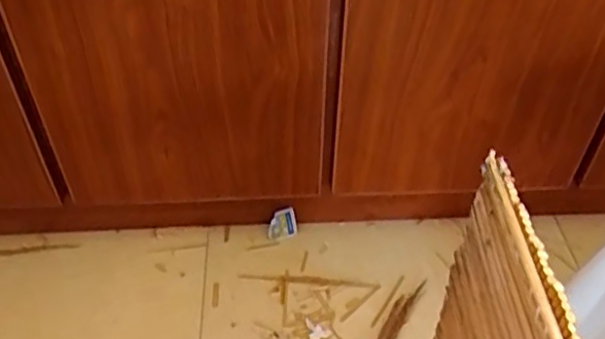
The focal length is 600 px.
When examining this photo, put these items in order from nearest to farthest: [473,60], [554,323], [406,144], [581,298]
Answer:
[554,323], [581,298], [473,60], [406,144]

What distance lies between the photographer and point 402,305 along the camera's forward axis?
86.3cm

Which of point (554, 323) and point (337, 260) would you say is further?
point (337, 260)

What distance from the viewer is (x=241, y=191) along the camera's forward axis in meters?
0.88

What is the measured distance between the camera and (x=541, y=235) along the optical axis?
3.356ft

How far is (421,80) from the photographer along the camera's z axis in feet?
2.58

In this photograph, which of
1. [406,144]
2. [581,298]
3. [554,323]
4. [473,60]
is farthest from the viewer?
[406,144]

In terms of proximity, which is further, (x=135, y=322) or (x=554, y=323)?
(x=135, y=322)

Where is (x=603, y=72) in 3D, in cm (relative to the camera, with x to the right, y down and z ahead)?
(40.3, -13.0, 80.4)

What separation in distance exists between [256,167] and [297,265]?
166 mm

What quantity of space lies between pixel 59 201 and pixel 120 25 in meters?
0.27

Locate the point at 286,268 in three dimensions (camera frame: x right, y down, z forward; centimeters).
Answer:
(-2.4, 15.0, 90.9)

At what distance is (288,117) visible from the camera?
0.83m

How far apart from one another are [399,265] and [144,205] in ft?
1.28

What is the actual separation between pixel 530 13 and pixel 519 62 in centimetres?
6.7

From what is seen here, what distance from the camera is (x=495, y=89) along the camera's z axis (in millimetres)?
797

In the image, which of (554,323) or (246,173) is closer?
(554,323)

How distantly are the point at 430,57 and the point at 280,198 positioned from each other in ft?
1.00

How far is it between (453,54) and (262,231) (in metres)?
0.40

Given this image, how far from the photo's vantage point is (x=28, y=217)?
0.86 m

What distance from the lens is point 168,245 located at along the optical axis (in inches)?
36.35

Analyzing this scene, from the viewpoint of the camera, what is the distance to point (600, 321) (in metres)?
0.57

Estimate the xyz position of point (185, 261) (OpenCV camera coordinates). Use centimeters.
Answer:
(-17.6, 13.9, 90.3)
